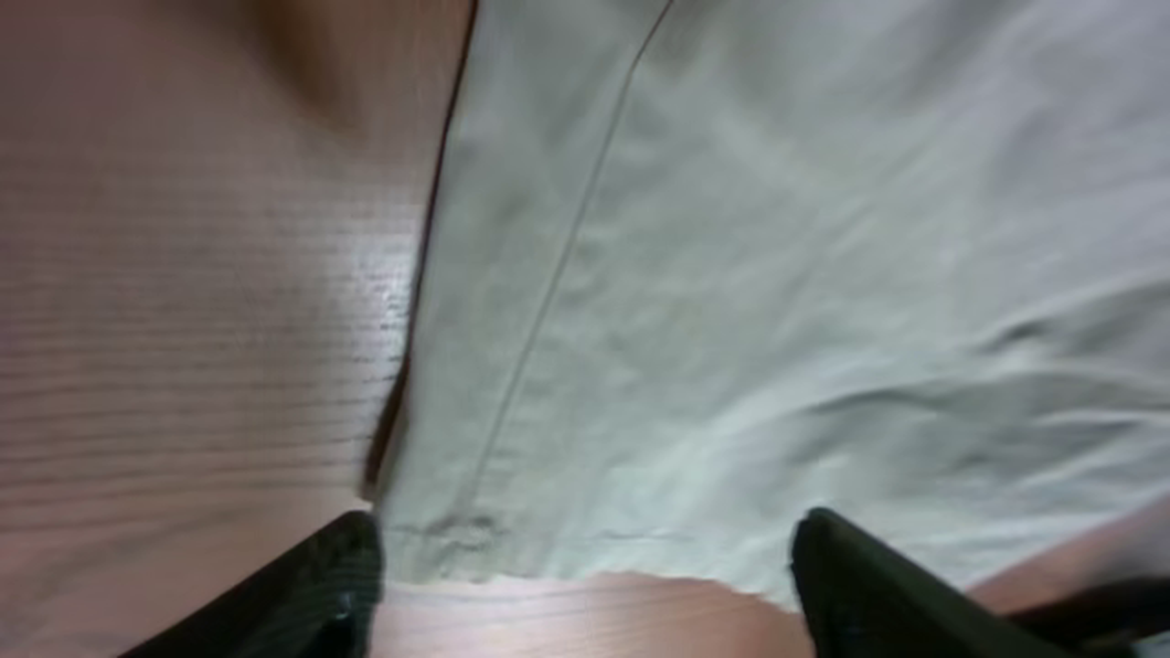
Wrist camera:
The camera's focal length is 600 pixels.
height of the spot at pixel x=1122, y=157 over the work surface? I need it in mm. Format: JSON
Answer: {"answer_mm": 0}
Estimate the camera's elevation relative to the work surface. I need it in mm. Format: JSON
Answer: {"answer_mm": 150}
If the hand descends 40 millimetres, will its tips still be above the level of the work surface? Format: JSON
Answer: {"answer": true}
